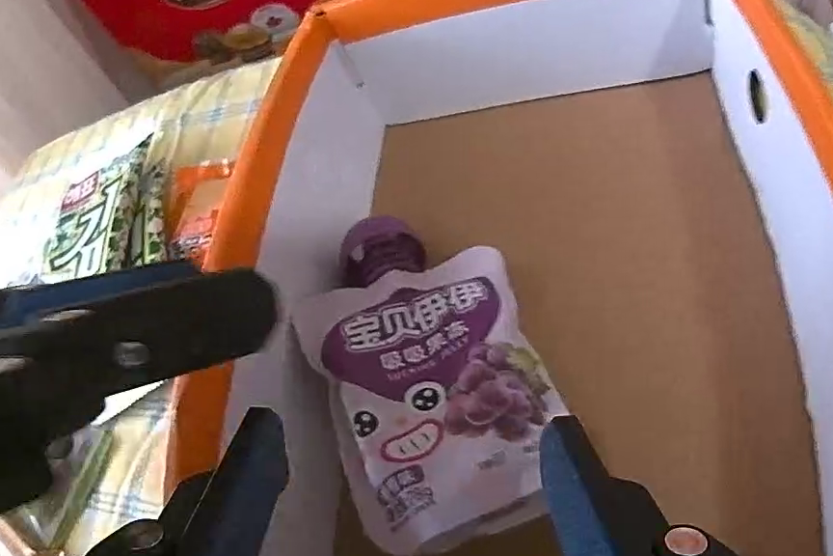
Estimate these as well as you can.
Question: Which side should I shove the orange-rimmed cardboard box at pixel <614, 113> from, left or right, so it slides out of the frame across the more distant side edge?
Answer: right

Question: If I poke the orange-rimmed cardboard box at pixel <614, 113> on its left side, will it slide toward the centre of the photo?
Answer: no

